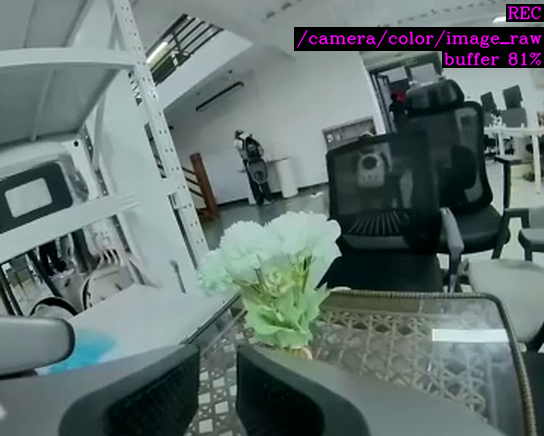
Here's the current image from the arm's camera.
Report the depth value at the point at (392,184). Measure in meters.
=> It's about 0.970 m away.
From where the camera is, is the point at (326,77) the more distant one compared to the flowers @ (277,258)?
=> yep
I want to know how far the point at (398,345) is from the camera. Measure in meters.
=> 0.351 m.
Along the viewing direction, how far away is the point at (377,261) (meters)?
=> Estimated at 1.003 m.
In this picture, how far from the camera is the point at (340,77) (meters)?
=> Looks like 3.561 m.
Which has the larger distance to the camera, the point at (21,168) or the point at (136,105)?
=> That would be the point at (136,105).
